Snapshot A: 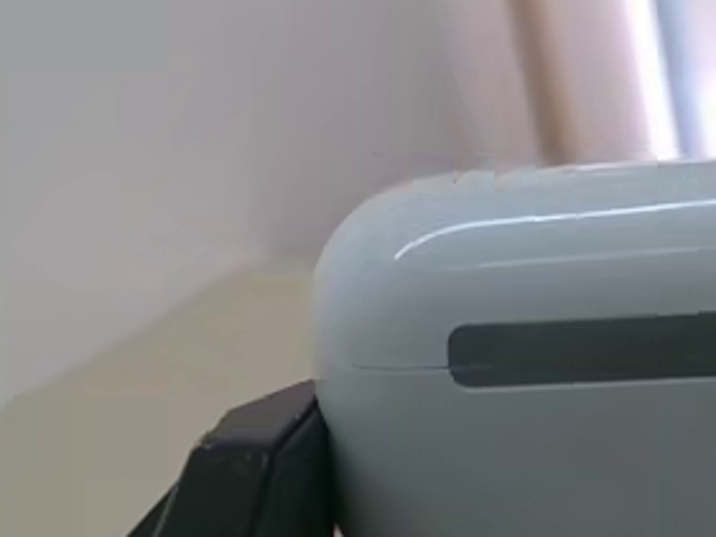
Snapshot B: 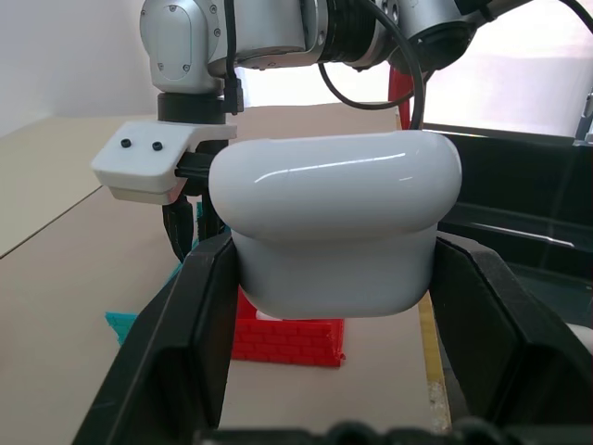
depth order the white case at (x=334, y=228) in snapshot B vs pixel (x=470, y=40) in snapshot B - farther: Pixel (x=470, y=40) in snapshot B.
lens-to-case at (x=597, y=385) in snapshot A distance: 3 inches.
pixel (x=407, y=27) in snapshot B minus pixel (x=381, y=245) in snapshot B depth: 7 inches.
